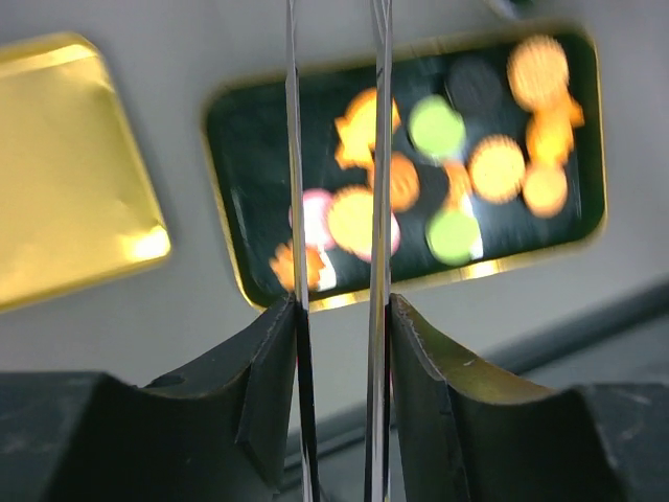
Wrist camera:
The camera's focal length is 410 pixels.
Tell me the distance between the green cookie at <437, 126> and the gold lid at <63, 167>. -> ~11.6 inches.
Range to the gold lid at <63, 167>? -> ~12.4 inches.
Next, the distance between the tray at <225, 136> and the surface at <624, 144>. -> ~13.6 inches.
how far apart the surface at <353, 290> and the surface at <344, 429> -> ~5.8 inches.
